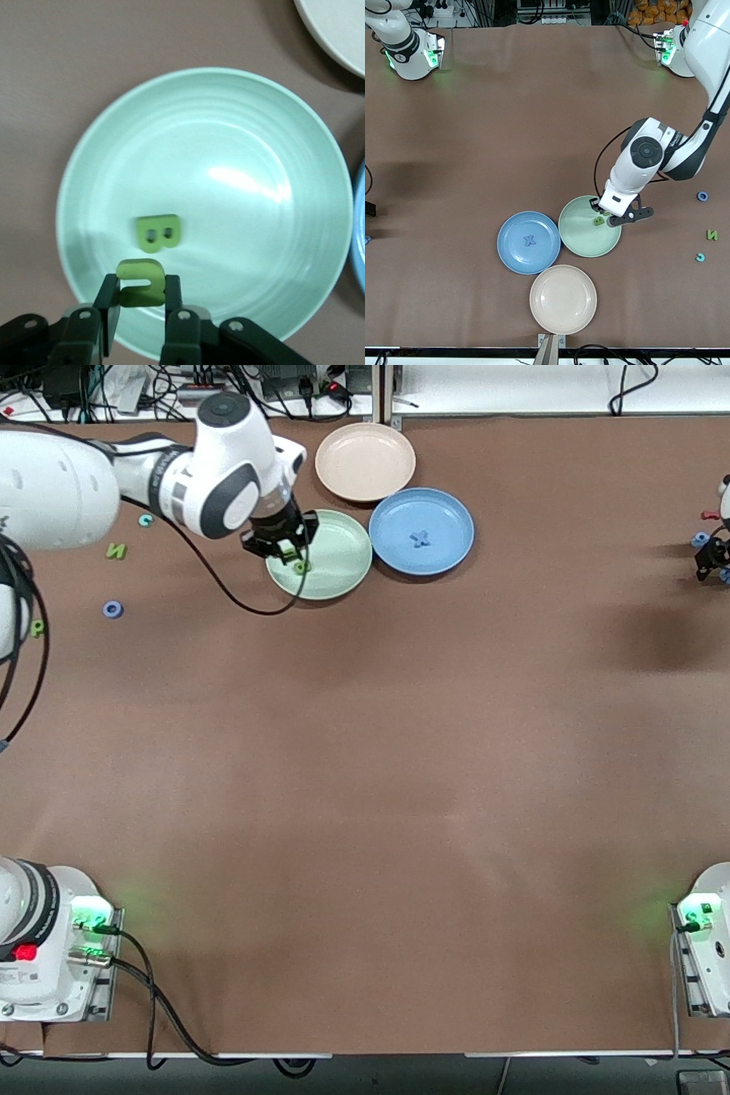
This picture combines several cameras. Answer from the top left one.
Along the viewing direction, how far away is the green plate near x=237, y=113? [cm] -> 21.1 centimeters
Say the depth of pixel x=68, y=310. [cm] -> 12.4 centimeters
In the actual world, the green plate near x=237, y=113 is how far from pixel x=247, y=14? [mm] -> 72 millimeters
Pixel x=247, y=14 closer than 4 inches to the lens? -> No
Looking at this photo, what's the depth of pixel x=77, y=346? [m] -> 0.089 meters
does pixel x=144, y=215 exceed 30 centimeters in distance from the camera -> No
